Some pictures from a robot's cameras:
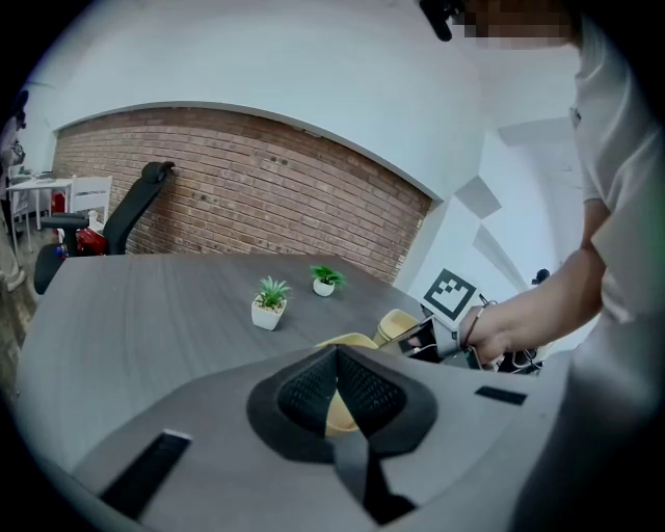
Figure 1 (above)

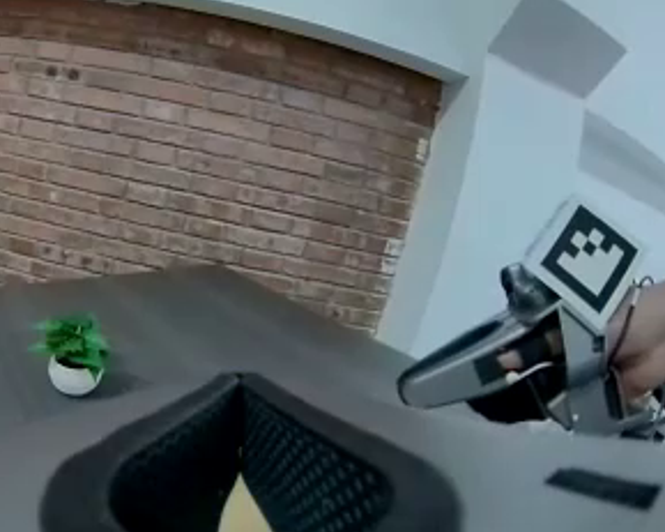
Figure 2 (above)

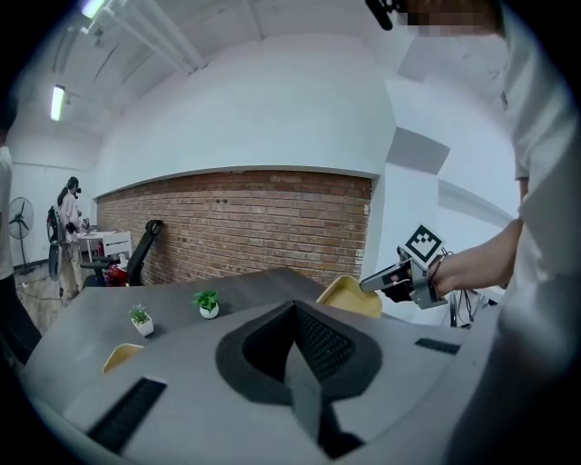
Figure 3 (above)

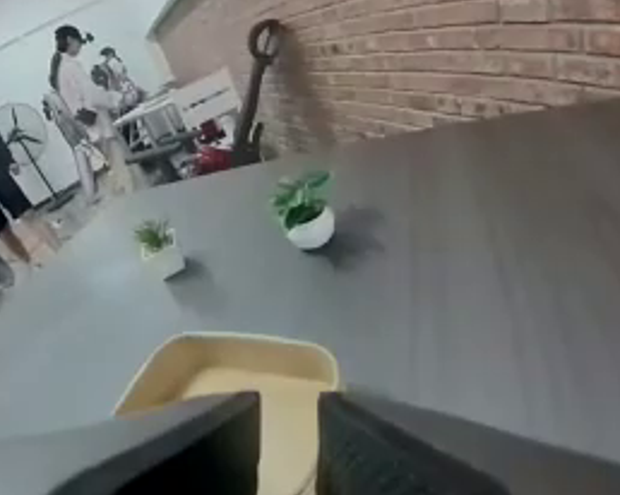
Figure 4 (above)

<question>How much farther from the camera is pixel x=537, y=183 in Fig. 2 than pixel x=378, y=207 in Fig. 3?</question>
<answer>8.6 inches.</answer>
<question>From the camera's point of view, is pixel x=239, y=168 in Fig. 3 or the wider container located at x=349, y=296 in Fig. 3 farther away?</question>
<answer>Pixel x=239, y=168 in Fig. 3.</answer>
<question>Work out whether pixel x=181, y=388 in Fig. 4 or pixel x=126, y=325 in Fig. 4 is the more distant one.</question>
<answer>Pixel x=126, y=325 in Fig. 4.</answer>
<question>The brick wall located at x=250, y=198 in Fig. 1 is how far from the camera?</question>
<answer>34.5 inches.</answer>
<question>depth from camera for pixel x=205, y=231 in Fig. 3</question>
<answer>41.5 inches.</answer>
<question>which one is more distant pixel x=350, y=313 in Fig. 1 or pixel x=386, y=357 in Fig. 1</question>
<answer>Pixel x=350, y=313 in Fig. 1.</answer>
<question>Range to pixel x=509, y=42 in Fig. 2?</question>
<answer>31.0 inches.</answer>
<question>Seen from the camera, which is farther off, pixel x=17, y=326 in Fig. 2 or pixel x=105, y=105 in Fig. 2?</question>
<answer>Pixel x=105, y=105 in Fig. 2.</answer>
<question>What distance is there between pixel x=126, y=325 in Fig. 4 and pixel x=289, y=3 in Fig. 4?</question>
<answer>53.6 inches.</answer>
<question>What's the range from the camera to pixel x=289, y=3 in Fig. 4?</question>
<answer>49.3 inches.</answer>
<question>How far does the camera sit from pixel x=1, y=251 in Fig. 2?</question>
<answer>29.3 inches.</answer>
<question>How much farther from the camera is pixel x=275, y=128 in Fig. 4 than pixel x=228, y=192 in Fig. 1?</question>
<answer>52.1 inches.</answer>
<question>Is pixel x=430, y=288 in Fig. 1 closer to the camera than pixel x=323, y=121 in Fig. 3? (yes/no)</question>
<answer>Yes.</answer>
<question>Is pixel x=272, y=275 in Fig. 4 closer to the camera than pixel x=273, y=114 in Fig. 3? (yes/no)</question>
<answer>Yes.</answer>
